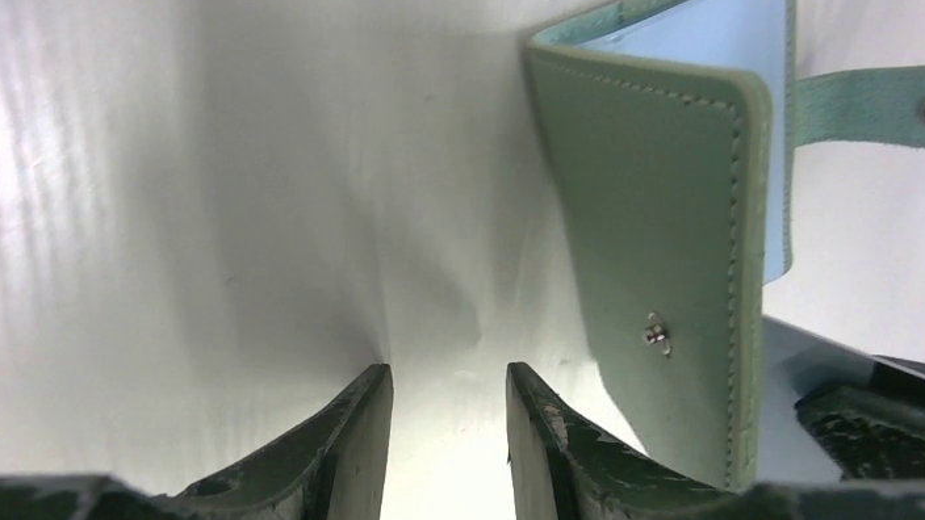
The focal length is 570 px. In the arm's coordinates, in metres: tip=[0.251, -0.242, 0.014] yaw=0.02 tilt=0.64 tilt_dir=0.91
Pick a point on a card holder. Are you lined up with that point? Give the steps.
Card holder: at (678, 110)
Where the gripper would land, going straight down: (433, 361)
Offset right in the image ≈ 0.015 m
Offset up in the image ≈ 0.069 m
Image right, in the arm's axes = (cos(yaw), sin(yaw)) = (cos(0.02), sin(0.02)) = (1.000, 0.020)
Image up, in the arm's axes = (-sin(yaw), cos(yaw)) = (-0.020, 1.000)
Move = offset right * image right + offset up * image up = 0.015 * (1.000, 0.020) + 0.069 * (-0.020, 1.000) = (0.014, 0.069) m
New position = tip + move = (0.251, -0.242) + (0.014, 0.069) = (0.265, -0.173) m
Distance to move = sqrt(0.014^2 + 0.069^2) = 0.070 m
Lined up (within 0.02 m)? 0.070 >= 0.02, so no
